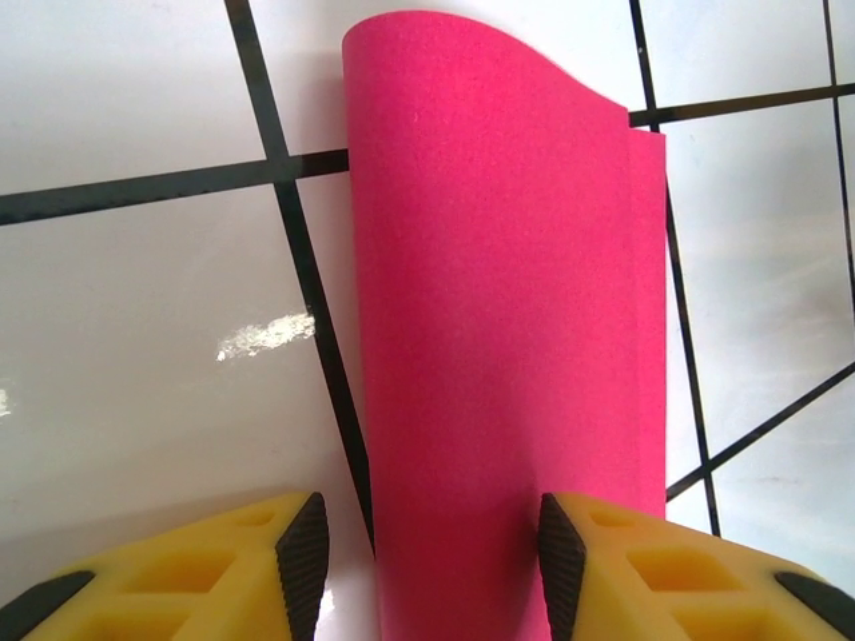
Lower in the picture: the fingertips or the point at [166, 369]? In the picture, the fingertips appear lower than the point at [166, 369].
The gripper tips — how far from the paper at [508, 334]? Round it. Looks like 3 cm.
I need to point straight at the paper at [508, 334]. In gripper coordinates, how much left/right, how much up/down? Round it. Move 1 cm right and 3 cm up.
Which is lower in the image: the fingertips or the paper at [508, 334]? The fingertips are lower in the image.
